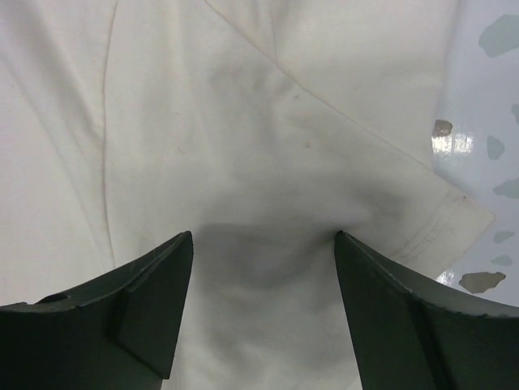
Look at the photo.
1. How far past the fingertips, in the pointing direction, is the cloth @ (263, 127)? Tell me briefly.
34 mm.
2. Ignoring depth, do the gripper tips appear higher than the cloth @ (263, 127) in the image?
No.
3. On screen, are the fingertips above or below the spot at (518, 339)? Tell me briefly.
The fingertips appear above the spot at (518, 339) in the 2D image.
